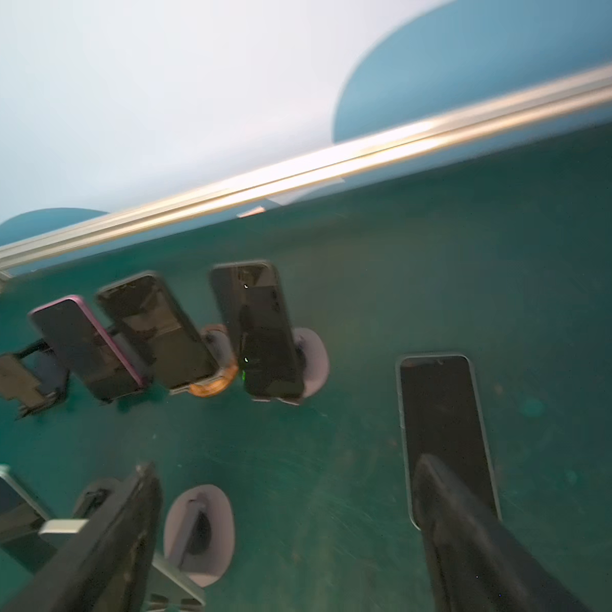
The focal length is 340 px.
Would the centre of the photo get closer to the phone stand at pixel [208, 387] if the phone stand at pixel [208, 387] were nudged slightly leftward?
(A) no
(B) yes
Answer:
A
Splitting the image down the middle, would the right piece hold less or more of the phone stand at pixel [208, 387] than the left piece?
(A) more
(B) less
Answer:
B
